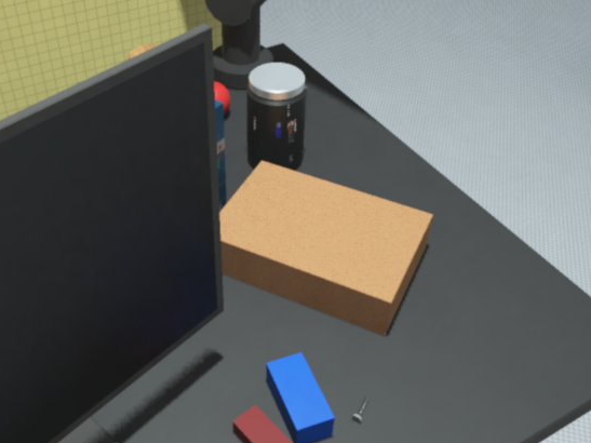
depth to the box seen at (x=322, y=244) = 82.8 cm
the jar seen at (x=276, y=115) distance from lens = 93.7 cm
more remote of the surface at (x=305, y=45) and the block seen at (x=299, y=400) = The surface at (x=305, y=45)
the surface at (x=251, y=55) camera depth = 115.8 cm
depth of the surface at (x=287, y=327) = 81.0 cm
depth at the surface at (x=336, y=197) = 89.1 cm
